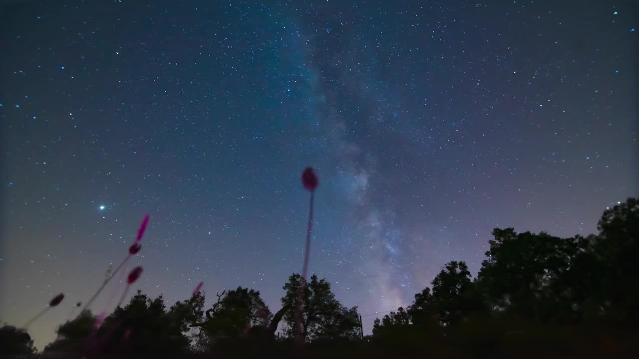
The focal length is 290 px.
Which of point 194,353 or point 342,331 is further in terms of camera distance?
point 342,331

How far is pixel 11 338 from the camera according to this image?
1814 centimetres

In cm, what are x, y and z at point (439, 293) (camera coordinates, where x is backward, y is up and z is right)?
(-3678, -1458, 1535)

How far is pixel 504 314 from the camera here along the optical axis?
15172mm

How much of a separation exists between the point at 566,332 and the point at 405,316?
35.4m

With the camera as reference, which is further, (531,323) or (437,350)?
(531,323)

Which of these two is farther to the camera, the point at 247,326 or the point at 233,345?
the point at 247,326

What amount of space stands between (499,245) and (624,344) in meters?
19.2

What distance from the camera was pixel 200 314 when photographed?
35.3 meters

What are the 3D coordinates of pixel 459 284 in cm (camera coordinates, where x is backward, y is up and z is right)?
(-3672, -1347, 1787)

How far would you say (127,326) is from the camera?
17250mm

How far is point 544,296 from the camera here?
64.2 feet

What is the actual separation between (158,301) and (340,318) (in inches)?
886

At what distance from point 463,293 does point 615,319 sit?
74.5 feet

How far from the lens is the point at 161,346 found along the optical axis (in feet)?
44.8

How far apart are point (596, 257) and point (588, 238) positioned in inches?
140

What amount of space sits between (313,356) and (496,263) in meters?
23.2

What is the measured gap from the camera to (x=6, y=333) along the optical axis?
18141mm

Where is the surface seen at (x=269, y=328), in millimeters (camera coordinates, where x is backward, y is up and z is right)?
(-30250, -15665, -5274)

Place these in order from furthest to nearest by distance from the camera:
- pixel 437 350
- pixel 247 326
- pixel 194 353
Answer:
1. pixel 247 326
2. pixel 194 353
3. pixel 437 350

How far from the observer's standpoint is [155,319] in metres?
19.0

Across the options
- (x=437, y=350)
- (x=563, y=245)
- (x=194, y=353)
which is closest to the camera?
(x=437, y=350)

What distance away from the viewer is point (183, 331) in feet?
105
